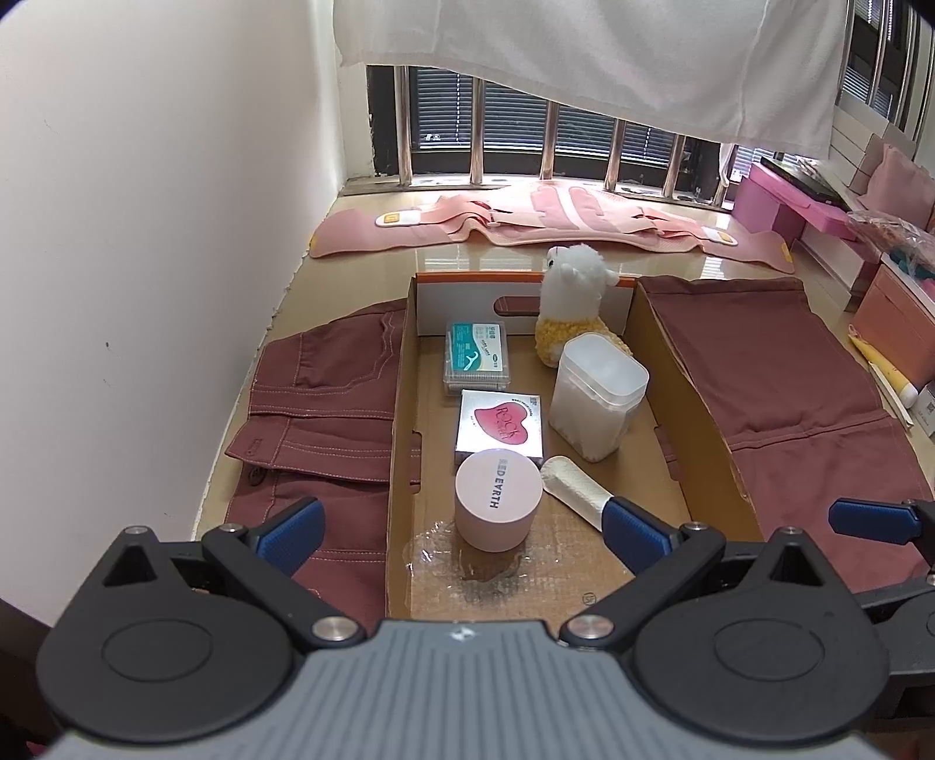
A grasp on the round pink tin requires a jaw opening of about 5 cm.
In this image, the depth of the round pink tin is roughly 27 cm.
